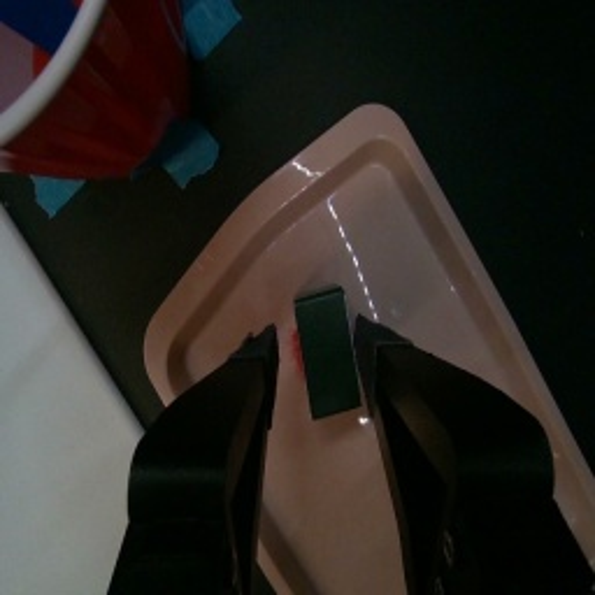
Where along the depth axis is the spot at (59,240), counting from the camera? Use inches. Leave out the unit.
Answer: 7
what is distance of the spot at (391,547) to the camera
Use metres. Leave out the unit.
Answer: 0.18
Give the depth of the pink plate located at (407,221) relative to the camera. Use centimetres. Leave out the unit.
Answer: 17
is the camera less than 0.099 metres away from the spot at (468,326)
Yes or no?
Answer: no
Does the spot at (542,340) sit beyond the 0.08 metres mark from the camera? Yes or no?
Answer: yes
